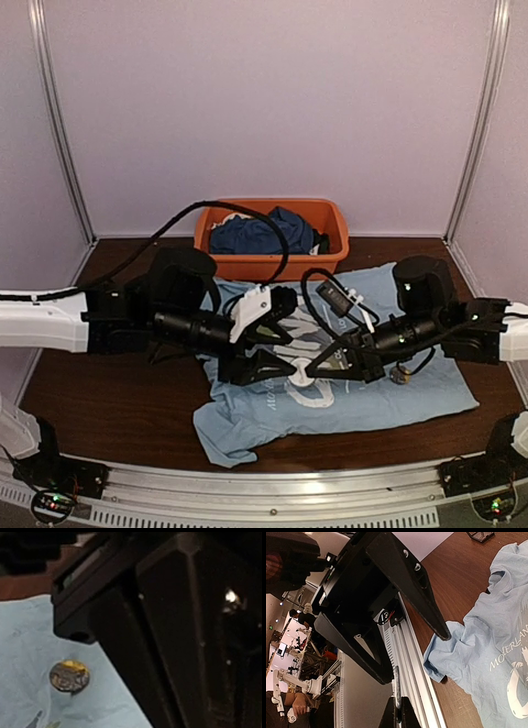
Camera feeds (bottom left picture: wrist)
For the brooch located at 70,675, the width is 4.5 cm.
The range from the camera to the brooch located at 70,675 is 41.0 cm.
